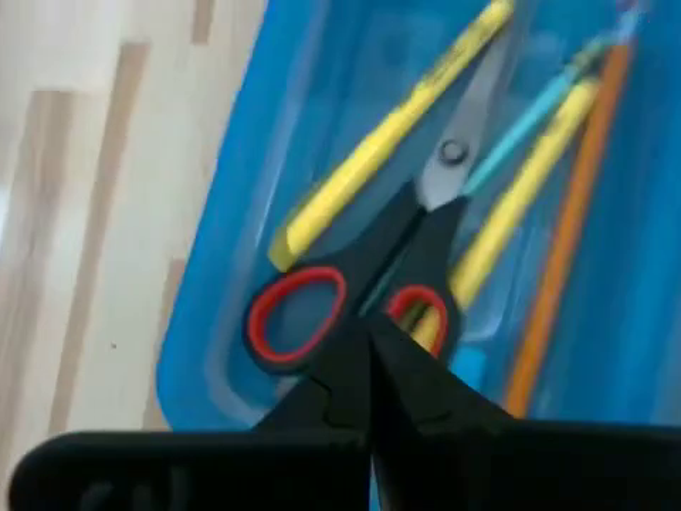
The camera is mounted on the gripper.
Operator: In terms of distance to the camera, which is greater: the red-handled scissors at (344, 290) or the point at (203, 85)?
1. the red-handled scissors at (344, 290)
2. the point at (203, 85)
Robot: 2. the point at (203, 85)
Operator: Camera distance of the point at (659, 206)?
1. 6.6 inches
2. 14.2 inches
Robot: 1. 6.6 inches
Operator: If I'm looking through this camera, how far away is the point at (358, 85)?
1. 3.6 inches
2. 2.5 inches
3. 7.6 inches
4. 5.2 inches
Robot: 3. 7.6 inches
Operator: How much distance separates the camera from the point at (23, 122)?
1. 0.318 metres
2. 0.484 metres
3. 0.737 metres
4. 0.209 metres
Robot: 4. 0.209 metres
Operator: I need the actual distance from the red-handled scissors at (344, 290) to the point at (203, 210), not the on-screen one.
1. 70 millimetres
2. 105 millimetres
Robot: 1. 70 millimetres
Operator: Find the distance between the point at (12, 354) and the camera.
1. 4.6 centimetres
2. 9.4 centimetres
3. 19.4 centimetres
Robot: 3. 19.4 centimetres
